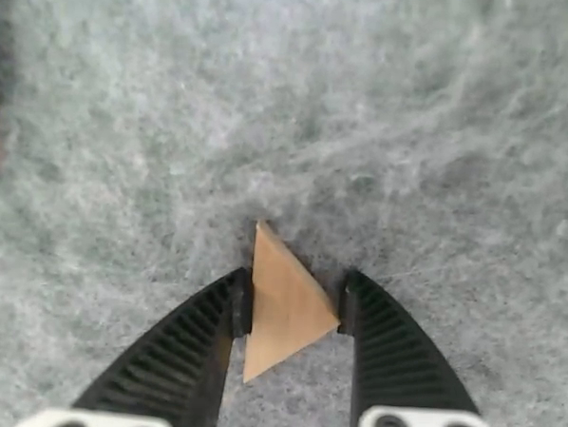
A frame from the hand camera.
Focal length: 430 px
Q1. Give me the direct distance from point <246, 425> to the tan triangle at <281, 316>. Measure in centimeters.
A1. 4.9 centimetres

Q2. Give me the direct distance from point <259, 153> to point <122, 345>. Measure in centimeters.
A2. 7.0 centimetres

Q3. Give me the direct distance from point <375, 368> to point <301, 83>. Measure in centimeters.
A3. 6.4 centimetres

